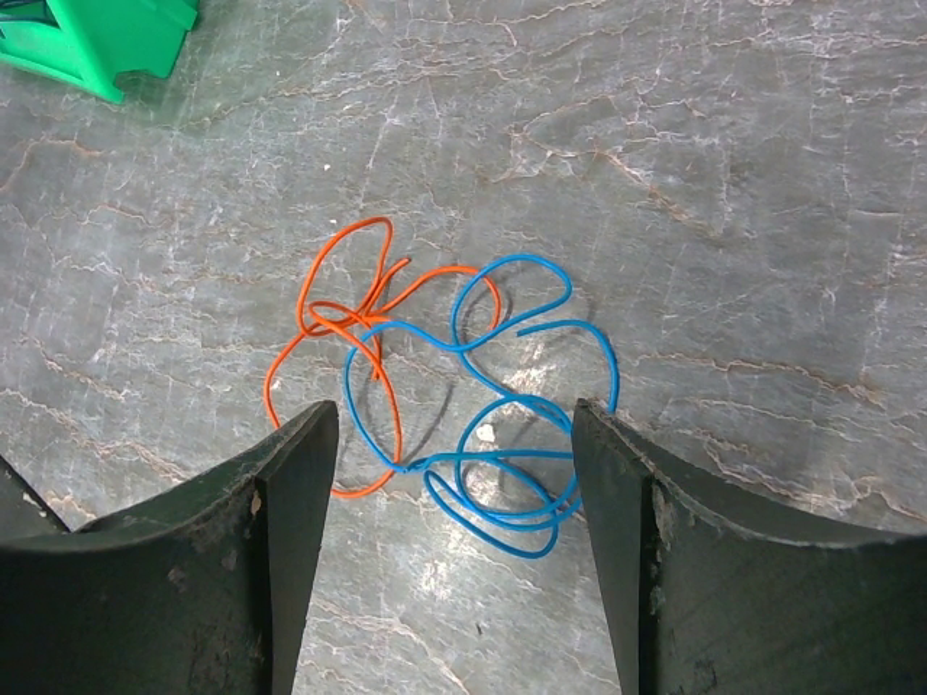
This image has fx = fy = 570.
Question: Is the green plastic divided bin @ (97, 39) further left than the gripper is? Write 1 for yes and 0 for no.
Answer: 1

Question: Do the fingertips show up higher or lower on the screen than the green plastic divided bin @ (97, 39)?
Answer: lower

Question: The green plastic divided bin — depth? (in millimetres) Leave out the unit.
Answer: 261

